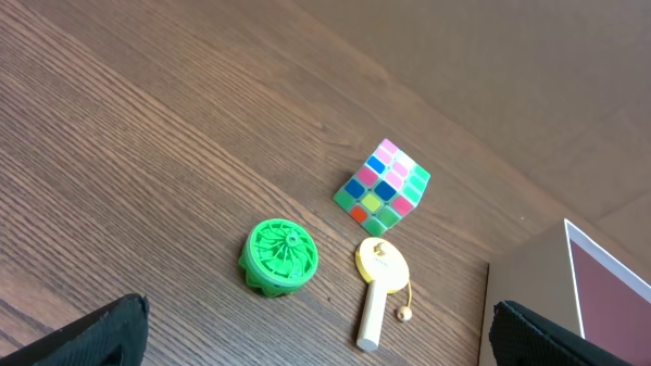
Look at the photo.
Report the depth value at the spot at pixel (343, 342). Give it in inches.

The spot at pixel (343, 342) appears at a camera distance of 9.6 inches.

Looking at this photo, what's the depth of the spot at pixel (195, 14), in inches?

The camera depth at the spot at pixel (195, 14) is 16.2 inches.

How far away from the viewer does the spot at pixel (345, 297) sit, in inches?

Along the camera's viewing axis, the spot at pixel (345, 297) is 10.6 inches out.

If I drew a straight line from the spot at pixel (343, 342) to the spot at pixel (345, 297), how long would it be, in inches?

The distance of the spot at pixel (343, 342) from the spot at pixel (345, 297) is about 1.4 inches.

